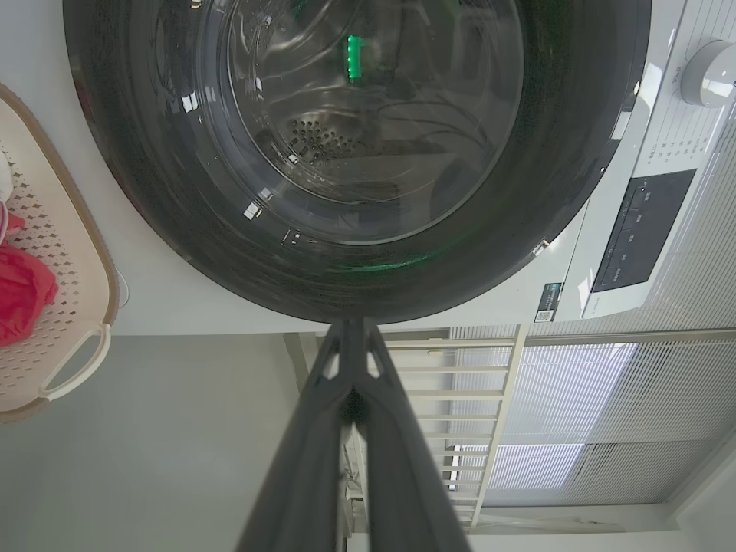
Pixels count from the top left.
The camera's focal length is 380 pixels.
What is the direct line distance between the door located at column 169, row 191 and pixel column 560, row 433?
2204mm
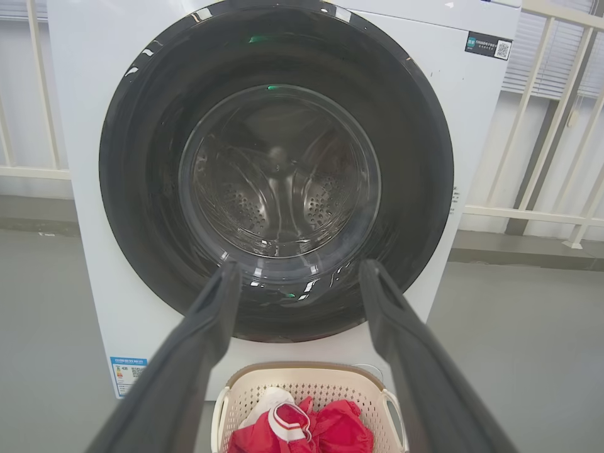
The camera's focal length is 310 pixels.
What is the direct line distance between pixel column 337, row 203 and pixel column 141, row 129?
294mm
